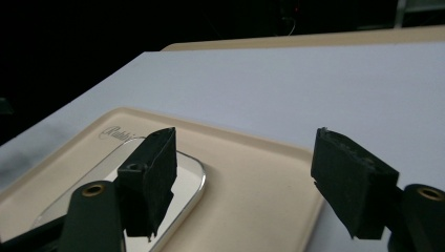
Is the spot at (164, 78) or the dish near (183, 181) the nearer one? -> Closer: the dish near (183, 181)
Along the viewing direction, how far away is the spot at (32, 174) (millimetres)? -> Looks like 334 millimetres.
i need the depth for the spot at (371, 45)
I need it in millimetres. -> Approximately 321 millimetres.
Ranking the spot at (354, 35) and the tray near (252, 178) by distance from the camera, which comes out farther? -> I'd go with the spot at (354, 35).
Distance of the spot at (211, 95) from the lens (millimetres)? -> The camera is 361 millimetres from the spot at (211, 95).
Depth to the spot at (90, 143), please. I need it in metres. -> Roughly 0.363 metres.
